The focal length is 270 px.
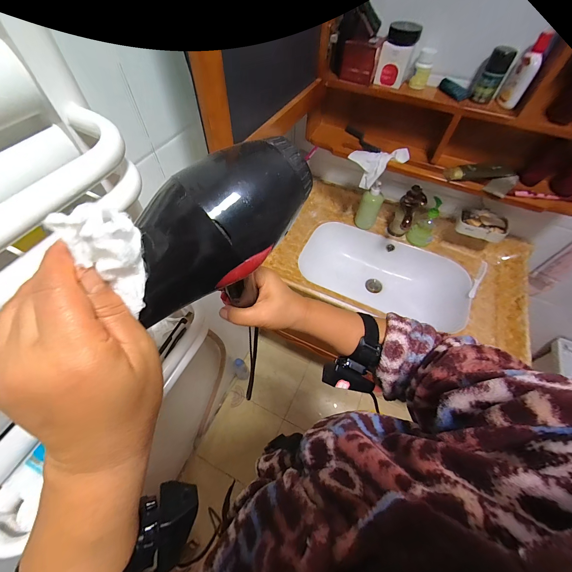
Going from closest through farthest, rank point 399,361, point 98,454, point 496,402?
point 98,454 < point 496,402 < point 399,361

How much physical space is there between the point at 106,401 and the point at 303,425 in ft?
4.68

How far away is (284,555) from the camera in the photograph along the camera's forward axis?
0.616 ft

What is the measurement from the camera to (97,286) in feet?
0.50

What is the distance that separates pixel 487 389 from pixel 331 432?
0.480 feet

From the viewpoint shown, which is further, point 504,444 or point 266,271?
point 266,271

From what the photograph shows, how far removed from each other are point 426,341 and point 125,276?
0.34m

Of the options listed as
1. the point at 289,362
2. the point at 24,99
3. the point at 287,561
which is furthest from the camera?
the point at 289,362

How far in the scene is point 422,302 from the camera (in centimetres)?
99.8

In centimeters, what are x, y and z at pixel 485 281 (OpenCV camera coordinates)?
(66.1, -1.4, 88.8)

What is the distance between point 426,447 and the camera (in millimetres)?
215

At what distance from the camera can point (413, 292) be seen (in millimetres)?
1013

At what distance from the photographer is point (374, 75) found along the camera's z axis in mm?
697

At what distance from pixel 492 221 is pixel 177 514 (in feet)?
3.56

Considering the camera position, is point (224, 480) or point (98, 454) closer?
point (98, 454)

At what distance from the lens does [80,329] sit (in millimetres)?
131

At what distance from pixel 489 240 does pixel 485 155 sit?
0.27 metres

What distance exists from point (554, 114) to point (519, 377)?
85.2 centimetres

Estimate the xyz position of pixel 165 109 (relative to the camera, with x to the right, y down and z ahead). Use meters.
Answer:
(-0.205, -0.299, 0.452)

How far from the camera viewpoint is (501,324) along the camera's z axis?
2.492 feet

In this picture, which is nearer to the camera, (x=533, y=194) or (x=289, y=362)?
(x=533, y=194)

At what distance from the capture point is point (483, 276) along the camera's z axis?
2.939ft

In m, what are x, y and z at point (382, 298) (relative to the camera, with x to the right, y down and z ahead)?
(0.396, 0.052, 1.100)
